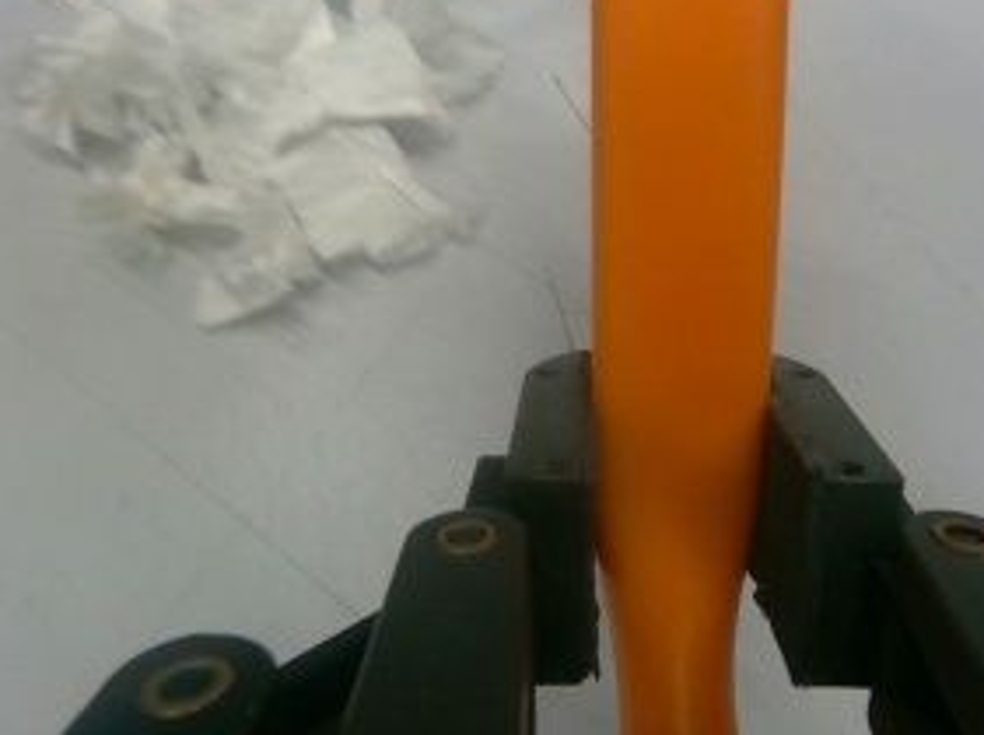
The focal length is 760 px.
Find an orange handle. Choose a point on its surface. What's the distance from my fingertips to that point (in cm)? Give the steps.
Where the fingertips would meet: pixel (660, 432), depth ~ 11.2 cm
Orange handle: pixel (691, 8), depth ~ 8.0 cm
Forward = object depth - fingertip depth = 8.0 - 11.2 = -3.2 cm
Right of the fingertips ~ 0.1 cm
Down from the fingertips ~ -4.7 cm
Distance = sqrt(forward**2 + right**2 + down**2) = sqrt((-3.2)**2 + 0.1**2 + (-4.7)**2) = 5.7 cm
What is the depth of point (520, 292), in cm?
19.9
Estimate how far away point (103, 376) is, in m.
0.201
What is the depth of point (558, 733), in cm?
16.1
